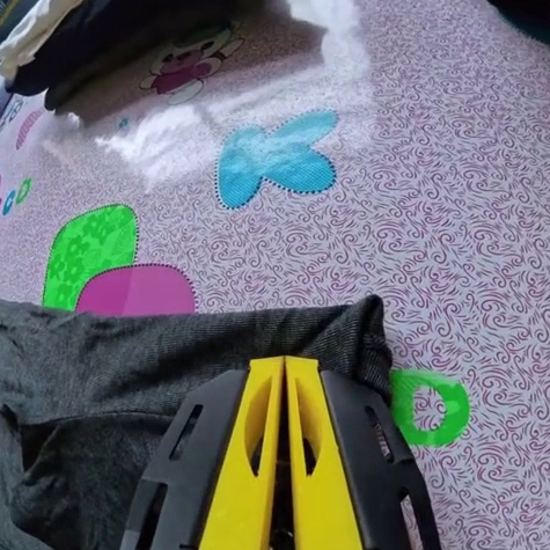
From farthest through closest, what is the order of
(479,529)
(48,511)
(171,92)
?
1. (171,92)
2. (48,511)
3. (479,529)

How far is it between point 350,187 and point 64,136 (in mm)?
363

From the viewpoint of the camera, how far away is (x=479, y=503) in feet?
0.354

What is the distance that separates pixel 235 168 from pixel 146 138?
110 mm

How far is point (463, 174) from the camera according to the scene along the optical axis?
161mm

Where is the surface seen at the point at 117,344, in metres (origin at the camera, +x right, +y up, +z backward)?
(-0.104, -0.041, -0.198)

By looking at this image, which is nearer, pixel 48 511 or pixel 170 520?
pixel 170 520

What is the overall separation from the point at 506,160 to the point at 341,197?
9.8cm

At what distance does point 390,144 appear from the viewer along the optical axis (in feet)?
0.597

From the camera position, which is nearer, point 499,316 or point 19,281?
point 499,316

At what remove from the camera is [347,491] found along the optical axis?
0.061 m

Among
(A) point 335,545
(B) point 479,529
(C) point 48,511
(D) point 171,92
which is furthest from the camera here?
(D) point 171,92

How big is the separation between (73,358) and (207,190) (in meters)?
0.155

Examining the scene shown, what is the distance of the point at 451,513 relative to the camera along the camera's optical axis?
4.37 inches

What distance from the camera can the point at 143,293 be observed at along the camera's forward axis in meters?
0.216

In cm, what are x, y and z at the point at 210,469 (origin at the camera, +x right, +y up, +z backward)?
(-1.6, -4.5, -6.6)

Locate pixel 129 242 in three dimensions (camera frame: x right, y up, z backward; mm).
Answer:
(-109, 28, -237)

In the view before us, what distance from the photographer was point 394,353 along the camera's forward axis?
147 mm

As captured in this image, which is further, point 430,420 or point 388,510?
point 430,420

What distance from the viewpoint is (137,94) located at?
30.2 centimetres

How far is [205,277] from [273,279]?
0.148 feet

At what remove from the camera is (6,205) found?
1.255 feet

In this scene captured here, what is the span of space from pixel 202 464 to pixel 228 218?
0.160 metres
